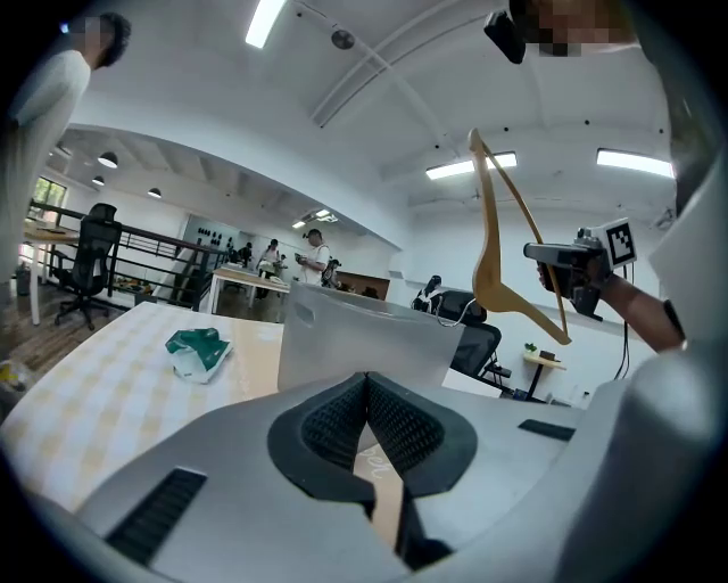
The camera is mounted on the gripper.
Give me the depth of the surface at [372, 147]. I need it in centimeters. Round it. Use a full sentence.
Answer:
The surface at [372, 147] is at a depth of 274 centimeters.
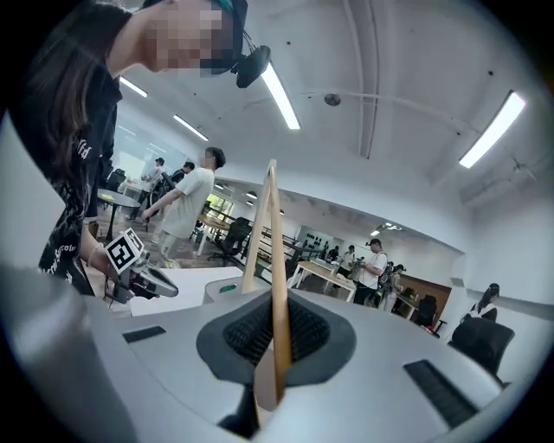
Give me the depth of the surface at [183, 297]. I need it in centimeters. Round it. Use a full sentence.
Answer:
The surface at [183, 297] is at a depth of 49 centimeters.
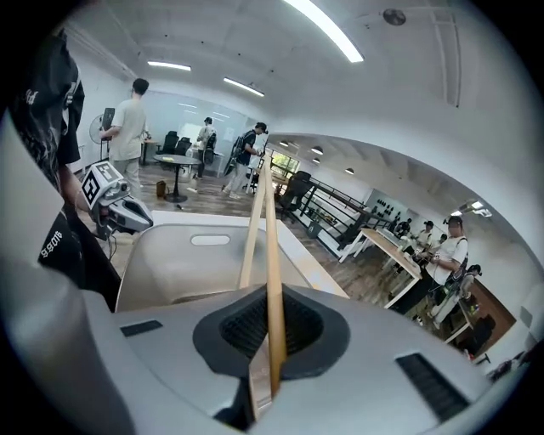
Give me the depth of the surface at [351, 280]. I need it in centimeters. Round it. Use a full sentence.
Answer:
The surface at [351, 280] is at a depth of 194 centimeters.
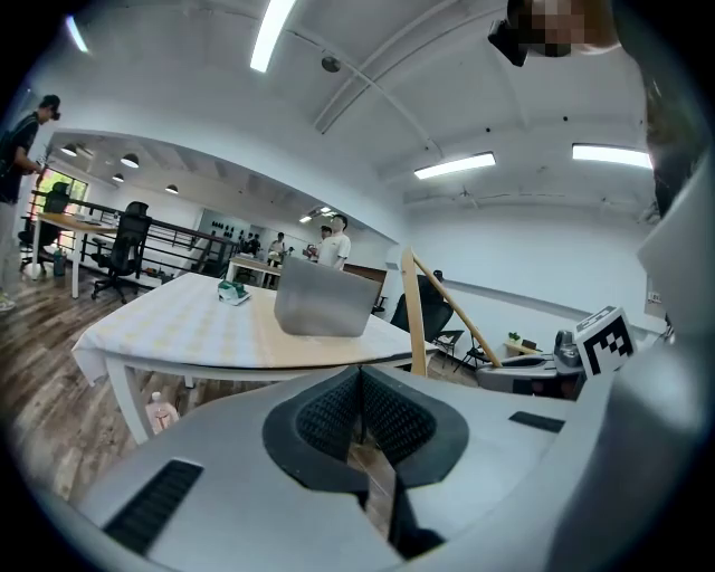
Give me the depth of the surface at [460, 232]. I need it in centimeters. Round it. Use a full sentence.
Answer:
The surface at [460, 232] is at a depth of 335 centimeters.
